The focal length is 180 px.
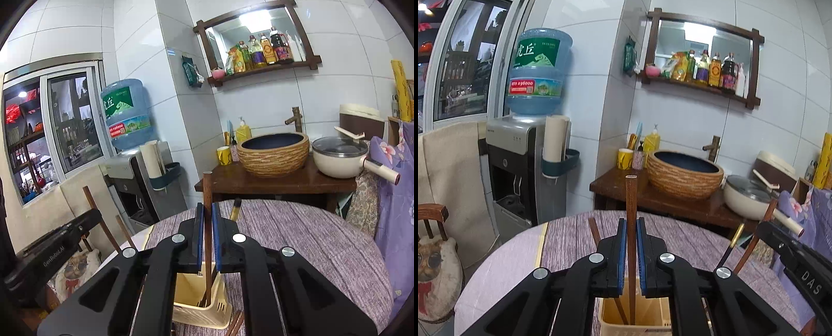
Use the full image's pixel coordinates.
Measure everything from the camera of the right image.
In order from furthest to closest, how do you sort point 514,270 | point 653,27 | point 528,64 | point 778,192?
1. point 653,27
2. point 778,192
3. point 528,64
4. point 514,270

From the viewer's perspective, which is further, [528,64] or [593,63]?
[593,63]

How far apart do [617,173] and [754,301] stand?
3.081 feet

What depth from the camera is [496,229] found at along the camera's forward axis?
0.814 meters

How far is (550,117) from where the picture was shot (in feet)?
1.947

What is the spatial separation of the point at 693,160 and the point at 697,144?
141 mm

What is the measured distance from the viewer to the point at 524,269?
0.991 ft

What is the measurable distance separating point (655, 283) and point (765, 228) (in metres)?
0.141

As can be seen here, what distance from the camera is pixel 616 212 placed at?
0.598 m

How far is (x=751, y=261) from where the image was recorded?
399mm

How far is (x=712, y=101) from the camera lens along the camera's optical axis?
0.951 metres

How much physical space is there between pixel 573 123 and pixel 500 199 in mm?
551

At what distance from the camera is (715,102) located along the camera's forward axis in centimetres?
94.5

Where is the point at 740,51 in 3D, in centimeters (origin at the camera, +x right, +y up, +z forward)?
(71.4, 75.0, 78.9)

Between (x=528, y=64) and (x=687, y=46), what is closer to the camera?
(x=528, y=64)

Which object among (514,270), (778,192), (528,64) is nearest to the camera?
(514,270)

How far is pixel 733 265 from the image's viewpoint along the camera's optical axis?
39.0cm

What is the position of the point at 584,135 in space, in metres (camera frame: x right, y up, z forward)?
(-0.191, 0.154, 0.823)

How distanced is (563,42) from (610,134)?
20.06 inches

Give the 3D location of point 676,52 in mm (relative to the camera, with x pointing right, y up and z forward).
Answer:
(295, 686, 883)

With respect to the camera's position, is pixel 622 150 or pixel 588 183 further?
pixel 622 150

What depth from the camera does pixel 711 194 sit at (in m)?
0.769

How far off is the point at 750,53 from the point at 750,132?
1.761 feet
